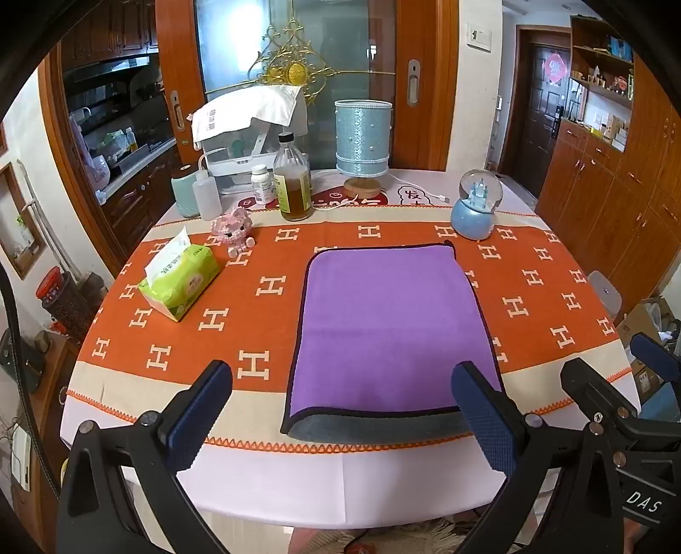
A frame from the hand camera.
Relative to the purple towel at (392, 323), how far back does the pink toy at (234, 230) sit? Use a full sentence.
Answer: How much farther the pink toy at (234, 230) is than the purple towel at (392, 323) from the camera: 3.8 in.
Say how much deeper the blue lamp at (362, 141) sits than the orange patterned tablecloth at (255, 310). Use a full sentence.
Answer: Behind the orange patterned tablecloth at (255, 310), at a greater camera distance, sits the blue lamp at (362, 141), by 4.7 in.
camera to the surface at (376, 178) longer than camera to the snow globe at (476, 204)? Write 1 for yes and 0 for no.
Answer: 1
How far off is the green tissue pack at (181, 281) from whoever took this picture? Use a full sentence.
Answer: Along the camera's viewing axis, the green tissue pack at (181, 281) is 14.8 in out.
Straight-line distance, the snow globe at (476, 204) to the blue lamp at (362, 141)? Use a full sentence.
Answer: The distance separating the snow globe at (476, 204) and the blue lamp at (362, 141) is roughly 11.3 in.
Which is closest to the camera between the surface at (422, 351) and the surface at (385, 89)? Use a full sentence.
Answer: The surface at (422, 351) and the surface at (385, 89) differ in depth, and the closer of them is the surface at (422, 351).
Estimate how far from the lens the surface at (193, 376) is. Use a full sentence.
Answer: Seen from the camera, the surface at (193, 376) lies at a depth of 12.7 in.
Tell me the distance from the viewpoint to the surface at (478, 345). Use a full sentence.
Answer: In this image, the depth of the surface at (478, 345) is roughly 13.4 in.
